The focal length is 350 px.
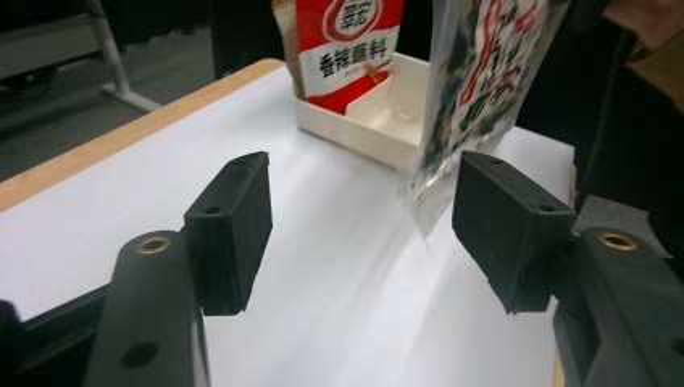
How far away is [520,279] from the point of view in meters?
0.079

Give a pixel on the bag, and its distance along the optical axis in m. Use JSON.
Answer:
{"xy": [475, 89], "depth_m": 0.235}

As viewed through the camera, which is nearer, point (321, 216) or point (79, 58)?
point (321, 216)

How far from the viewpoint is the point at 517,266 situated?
79mm

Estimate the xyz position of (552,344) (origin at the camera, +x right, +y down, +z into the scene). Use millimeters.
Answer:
(179, 128, 295)

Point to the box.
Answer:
(379,121)

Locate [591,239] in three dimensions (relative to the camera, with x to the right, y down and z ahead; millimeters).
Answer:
(51, 9, 71)

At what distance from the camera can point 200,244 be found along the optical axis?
0.076 m

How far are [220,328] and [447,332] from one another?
0.612 ft

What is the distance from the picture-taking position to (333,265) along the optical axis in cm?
33.2

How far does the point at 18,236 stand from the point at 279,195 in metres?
0.244

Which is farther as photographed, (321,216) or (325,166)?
(325,166)

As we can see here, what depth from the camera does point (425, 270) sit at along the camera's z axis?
1.112 feet

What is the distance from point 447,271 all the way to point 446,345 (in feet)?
0.249

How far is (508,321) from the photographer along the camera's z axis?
1.006ft

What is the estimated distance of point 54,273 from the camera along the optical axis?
298 mm

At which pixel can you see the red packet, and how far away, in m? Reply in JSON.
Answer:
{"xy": [347, 49], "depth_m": 0.444}

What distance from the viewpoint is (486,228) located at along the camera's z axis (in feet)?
0.303

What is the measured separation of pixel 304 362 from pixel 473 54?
0.801 ft

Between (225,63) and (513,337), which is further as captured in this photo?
(225,63)
